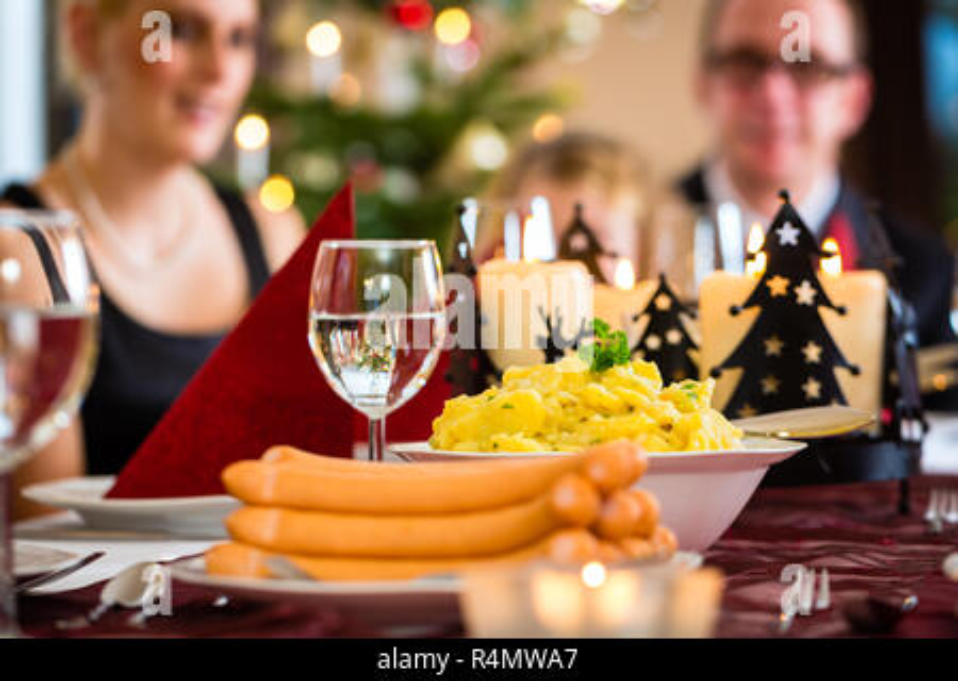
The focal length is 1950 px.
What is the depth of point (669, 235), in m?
1.500
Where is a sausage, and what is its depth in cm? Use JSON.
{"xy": [392, 482], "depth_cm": 95.0}
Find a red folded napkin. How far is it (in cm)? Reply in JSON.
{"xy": [265, 390], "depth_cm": 134.0}
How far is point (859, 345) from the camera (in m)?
1.355
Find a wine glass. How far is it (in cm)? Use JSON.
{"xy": [377, 324], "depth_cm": 112.9}
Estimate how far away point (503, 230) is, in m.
1.370
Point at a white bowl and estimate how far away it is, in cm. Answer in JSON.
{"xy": [675, 482], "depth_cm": 107.5}
